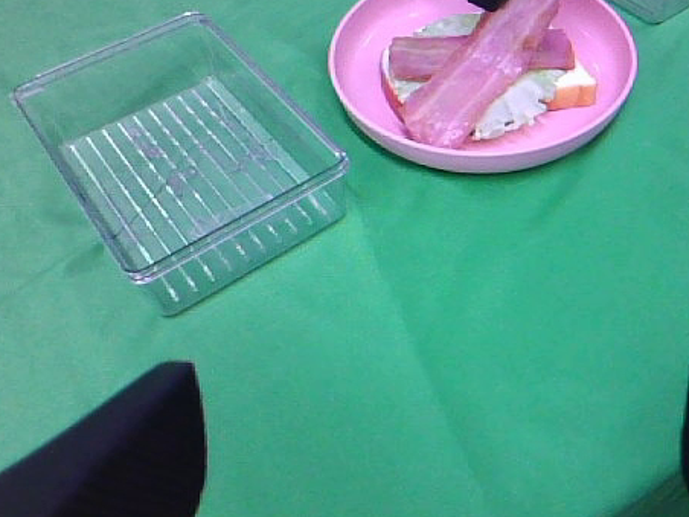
Query: camera to the bacon strip at 441,112 distance pls
Measure in inches. Reply in plain English.
Result: The estimated depth of the bacon strip at 441,112 from the camera is 19.1 in.
Query: what sideways move puts the gripper in line with the bacon strip at 441,112? Measure in inches. Reply in plain English.
Result: To be in line with the bacon strip at 441,112, the fingertips should slide 0.2 in right.
